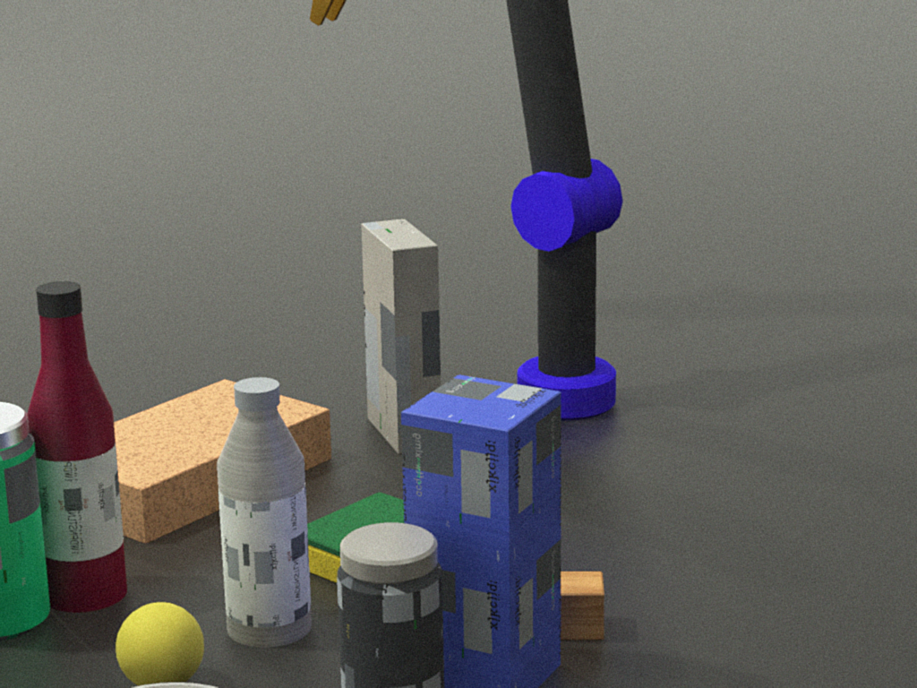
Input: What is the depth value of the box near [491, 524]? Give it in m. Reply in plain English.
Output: About 1.18 metres from the camera.
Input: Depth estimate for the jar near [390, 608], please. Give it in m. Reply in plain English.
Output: The jar near [390, 608] sits about 1.13 metres away.
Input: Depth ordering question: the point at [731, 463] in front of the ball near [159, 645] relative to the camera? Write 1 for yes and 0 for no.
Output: 0
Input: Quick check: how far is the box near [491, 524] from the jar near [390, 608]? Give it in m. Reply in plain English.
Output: It's about 0.09 metres.
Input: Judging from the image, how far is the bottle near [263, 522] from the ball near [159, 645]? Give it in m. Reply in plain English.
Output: About 0.11 metres, straight-line.
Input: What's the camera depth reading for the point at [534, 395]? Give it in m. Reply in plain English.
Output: The depth is 1.21 metres.
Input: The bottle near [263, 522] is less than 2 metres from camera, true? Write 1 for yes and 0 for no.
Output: 1
